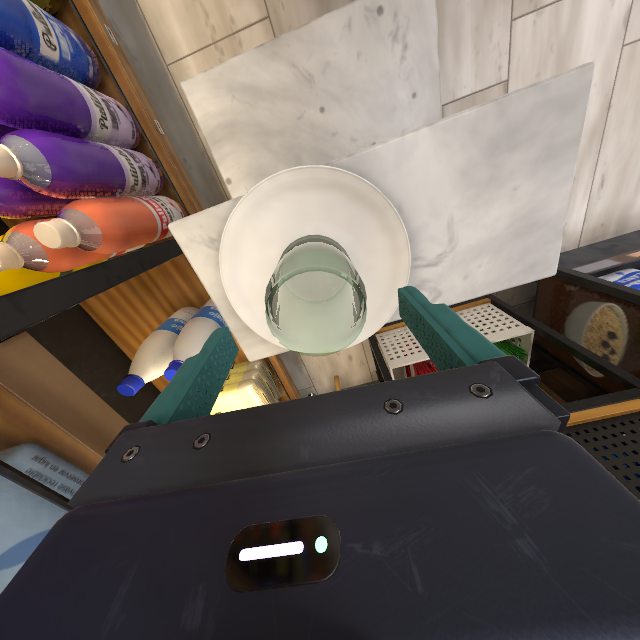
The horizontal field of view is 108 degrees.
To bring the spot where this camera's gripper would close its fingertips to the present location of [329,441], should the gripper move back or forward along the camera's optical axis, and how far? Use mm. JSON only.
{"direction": "back", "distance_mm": 100}

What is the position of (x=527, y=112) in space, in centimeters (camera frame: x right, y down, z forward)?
(17.9, -17.9, 20.0)

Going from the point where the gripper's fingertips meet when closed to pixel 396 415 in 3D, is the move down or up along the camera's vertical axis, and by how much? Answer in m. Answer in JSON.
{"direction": "down", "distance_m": 0.022}

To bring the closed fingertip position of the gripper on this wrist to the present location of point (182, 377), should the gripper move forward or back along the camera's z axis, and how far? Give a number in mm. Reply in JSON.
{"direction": "back", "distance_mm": 41}

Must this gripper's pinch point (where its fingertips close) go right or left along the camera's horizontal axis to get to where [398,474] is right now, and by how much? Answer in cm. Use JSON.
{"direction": "right", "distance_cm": 1.9}

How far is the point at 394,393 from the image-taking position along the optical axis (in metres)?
0.060

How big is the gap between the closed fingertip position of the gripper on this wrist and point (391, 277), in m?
0.140

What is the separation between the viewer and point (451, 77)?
1.817ft

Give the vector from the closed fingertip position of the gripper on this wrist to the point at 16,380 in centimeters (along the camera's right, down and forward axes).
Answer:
(-22.4, 4.5, 2.2)

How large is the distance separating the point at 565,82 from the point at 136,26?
0.803m

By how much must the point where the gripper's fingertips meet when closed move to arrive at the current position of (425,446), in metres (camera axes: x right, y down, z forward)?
(0.026, 0.025, -0.105)

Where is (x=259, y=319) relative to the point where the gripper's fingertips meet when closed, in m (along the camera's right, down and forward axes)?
(-0.067, -0.001, 0.122)

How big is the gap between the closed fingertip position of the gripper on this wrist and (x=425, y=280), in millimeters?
181

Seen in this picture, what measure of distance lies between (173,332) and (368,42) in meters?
0.618

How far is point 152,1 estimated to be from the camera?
48.4 centimetres

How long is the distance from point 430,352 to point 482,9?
84.8cm

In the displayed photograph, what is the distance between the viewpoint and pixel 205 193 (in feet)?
2.149

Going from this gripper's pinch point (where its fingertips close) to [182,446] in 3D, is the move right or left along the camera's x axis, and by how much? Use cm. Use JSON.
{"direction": "left", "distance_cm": 3.2}

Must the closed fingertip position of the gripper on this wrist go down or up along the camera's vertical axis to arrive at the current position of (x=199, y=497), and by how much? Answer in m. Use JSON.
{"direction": "down", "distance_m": 0.036}

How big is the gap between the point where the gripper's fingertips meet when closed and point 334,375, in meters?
0.881
